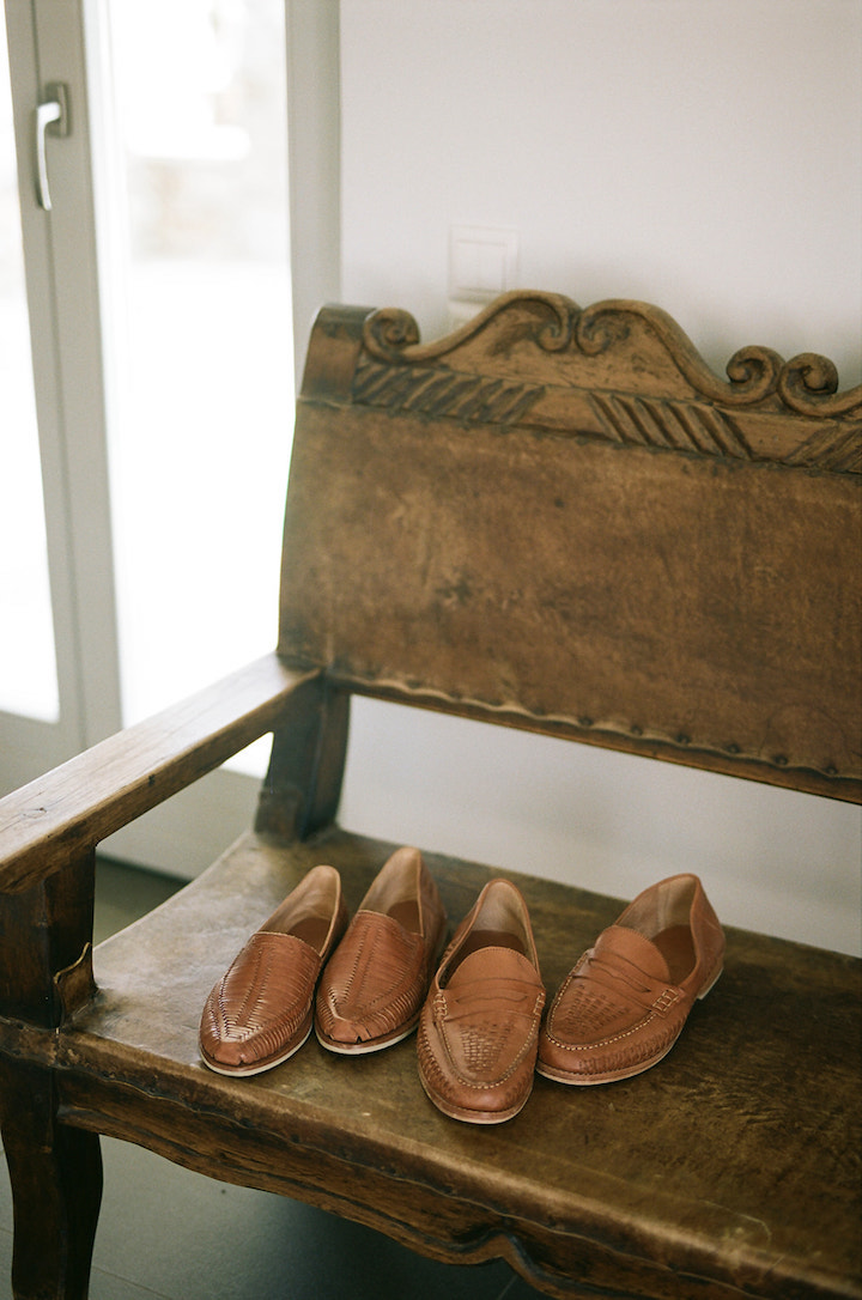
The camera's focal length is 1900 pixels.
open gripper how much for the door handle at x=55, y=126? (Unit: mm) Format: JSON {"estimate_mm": 36}
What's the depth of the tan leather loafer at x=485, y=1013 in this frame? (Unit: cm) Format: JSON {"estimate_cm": 160.7}
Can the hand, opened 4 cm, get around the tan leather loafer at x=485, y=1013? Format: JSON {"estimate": false}
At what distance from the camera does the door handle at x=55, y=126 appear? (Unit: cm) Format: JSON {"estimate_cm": 218.9}
